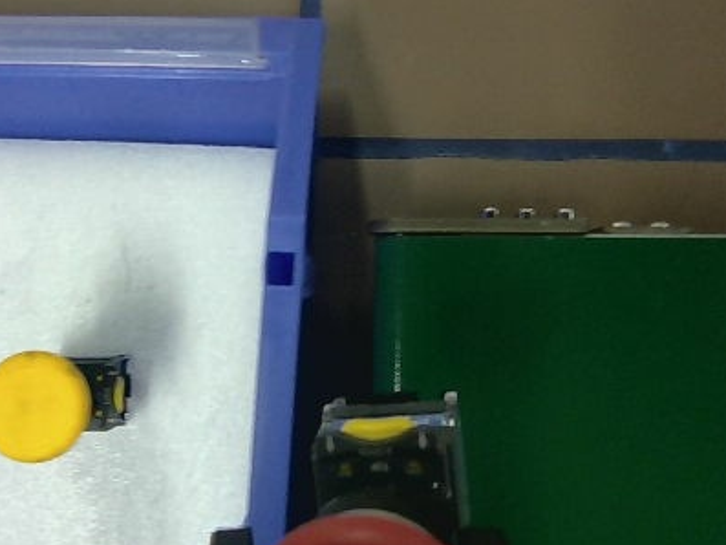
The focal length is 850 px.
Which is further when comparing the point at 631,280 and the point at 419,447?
the point at 631,280

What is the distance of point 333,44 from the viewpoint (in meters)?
0.391

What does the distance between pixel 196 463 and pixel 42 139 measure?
0.159 m

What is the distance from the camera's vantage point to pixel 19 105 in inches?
13.76

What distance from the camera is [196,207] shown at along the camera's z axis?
36.7 cm

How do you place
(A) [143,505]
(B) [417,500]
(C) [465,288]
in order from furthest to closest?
1. (A) [143,505]
2. (C) [465,288]
3. (B) [417,500]

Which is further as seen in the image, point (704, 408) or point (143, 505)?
point (143, 505)

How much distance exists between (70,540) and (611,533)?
0.223 meters

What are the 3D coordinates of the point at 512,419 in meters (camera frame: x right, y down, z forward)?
(0.056, 0.055, 0.323)

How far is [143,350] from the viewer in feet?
1.193

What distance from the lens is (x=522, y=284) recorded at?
324 millimetres

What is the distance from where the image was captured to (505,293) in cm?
32.4

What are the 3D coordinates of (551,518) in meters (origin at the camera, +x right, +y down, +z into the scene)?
(0.070, 0.092, 0.323)

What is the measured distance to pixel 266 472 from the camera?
0.260 metres

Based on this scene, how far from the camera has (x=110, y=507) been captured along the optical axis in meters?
0.360

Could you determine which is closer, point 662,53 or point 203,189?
point 203,189

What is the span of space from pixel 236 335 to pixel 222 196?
0.061 meters

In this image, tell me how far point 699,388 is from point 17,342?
28.0 centimetres

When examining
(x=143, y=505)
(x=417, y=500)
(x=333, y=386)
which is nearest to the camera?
(x=417, y=500)

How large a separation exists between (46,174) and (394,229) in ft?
0.525

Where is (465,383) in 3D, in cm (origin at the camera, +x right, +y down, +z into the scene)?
(3.8, 4.2, 32.2)

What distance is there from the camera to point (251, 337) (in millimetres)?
364

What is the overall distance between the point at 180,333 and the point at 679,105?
24.6 centimetres
